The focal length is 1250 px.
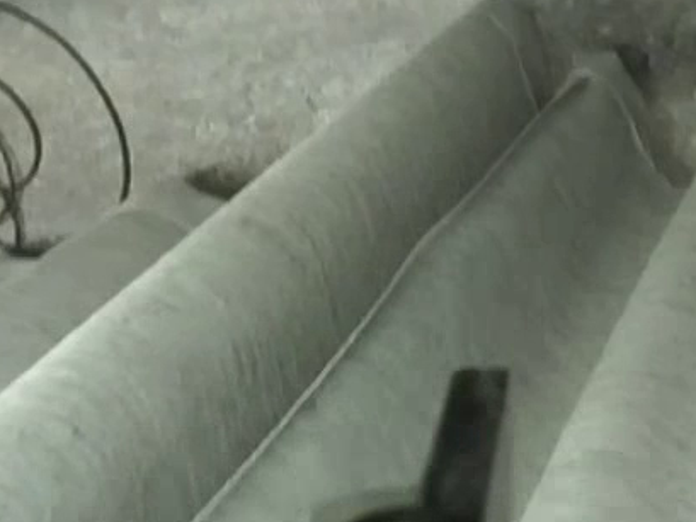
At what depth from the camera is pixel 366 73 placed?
1.44 meters

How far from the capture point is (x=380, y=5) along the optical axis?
1.40 m

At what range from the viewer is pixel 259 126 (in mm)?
1519

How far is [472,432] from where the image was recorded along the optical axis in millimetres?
137

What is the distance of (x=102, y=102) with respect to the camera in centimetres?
159.0

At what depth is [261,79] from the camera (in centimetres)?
149.2

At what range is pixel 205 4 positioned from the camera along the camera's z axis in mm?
1484

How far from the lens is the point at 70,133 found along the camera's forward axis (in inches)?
64.01
